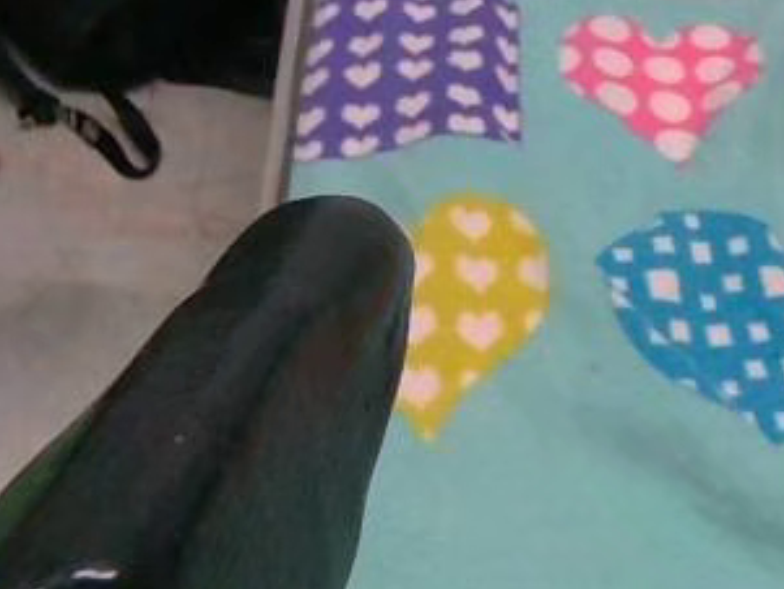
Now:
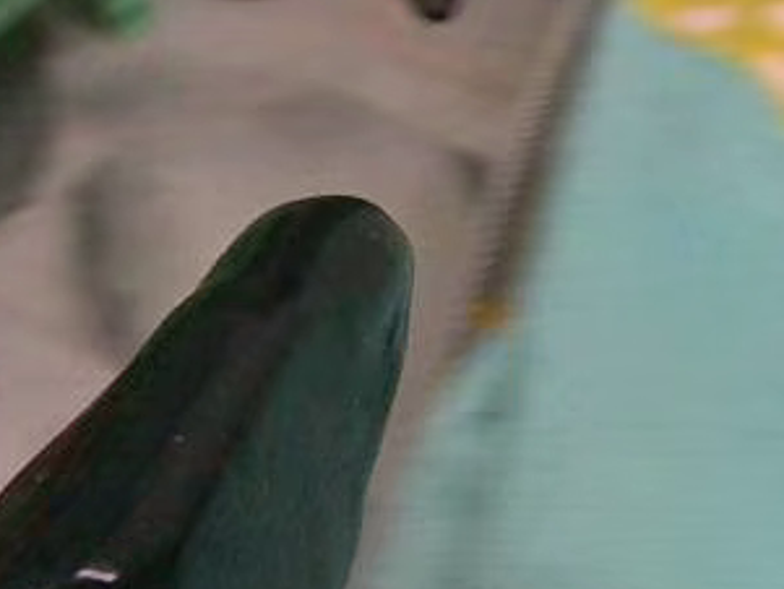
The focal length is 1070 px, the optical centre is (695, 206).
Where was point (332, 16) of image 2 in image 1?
[34, 203]
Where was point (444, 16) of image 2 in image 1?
[149, 170]
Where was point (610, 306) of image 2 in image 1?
out of view
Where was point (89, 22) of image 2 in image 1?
out of view
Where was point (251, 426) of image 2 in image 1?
on the gripper
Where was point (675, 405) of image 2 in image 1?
out of view
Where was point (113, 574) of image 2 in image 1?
on the gripper
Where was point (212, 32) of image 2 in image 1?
out of view
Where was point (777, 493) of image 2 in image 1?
out of view
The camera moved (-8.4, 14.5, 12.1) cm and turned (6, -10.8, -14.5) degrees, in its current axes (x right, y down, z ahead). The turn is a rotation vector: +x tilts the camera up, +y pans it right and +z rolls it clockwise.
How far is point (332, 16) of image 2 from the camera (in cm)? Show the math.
Match in image 1: (34, 203)
Lens distortion: small
Without the rotation = (34, 203) rotated by (-6, 10.8, 14.5) degrees = (292, 183)
Disparity in y = 183 - 16 = 167 px
Pixels from centre = 183 - 206 = -23 px
Depth = (focal length * move down - pixels from centre * move ahead) / disparity = (1070 * 14.5 - (-23) * 12.1) / 167 = (15515 - (-278.3)) / 167 = 15793.3 / 167 = 94.6 cm
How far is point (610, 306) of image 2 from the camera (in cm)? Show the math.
Match in image 1: out of view, so can't triangulate
Estimated depth ~ 26.9 cm
